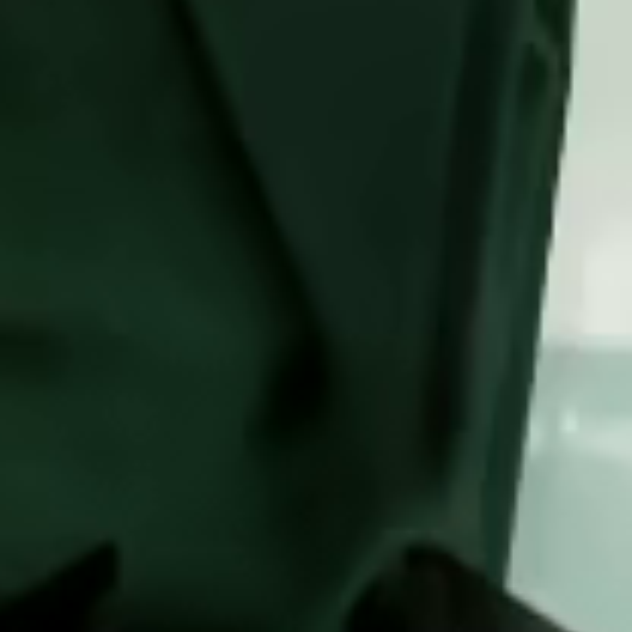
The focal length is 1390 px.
Input: how far is it the spot at pixel (452, 173) to the spot at pixel (130, 477)
A. 3 cm
B. 9 cm
C. 1 cm
D. 5 cm
Output: B
Input: I need to know if the spot at pixel (124, 470) is closer than 60 cm to the camera.
A. Yes
B. No
Output: A
Input: Please determine how far apart the spot at pixel (610, 240) and the spot at pixel (537, 136) are.
A. 11 cm
B. 23 cm
C. 2 cm
D. 5 cm
Output: C
Input: Check whether the distance from the camera to the spot at pixel (537, 136) is below 17 cm.
A. No
B. Yes
Output: A
Input: How far off is the spot at pixel (130, 477) from whoever took this picture?
A. 26 cm
B. 48 cm
C. 14 cm
Output: A
Input: What's the camera's distance to the spot at pixel (45, 391)?
A. 12 cm
B. 26 cm
Output: B
Input: What is the distance between the spot at pixel (124, 470) and the spot at pixel (556, 410), measured point to point?
A. 5 cm
B. 8 cm
C. 12 cm
D. 19 cm
Output: B
Input: Give me the depth of the spot at pixel (610, 240).
A. 23 cm
B. 47 cm
Output: A
